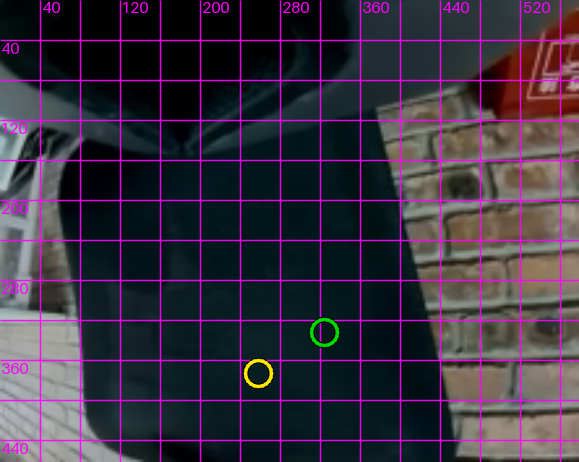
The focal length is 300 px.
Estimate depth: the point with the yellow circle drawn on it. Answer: 29.7 cm
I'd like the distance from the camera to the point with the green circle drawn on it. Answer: 29.0 cm
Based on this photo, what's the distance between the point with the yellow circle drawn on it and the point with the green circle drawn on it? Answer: 8.4 cm
